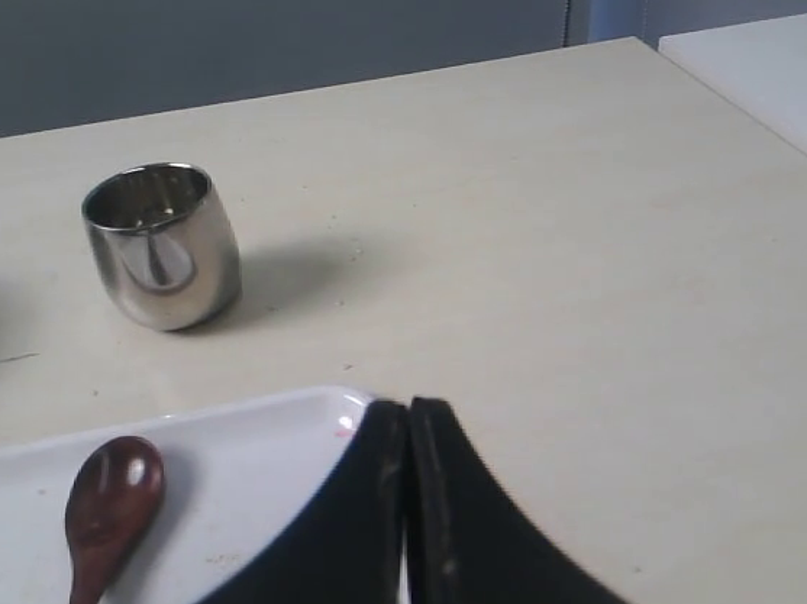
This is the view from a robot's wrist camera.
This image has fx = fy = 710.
farther from lens, the spoon seen at 107,509 or the cup seen at 164,244: cup
the cup seen at 164,244 measured width (metres): 0.070
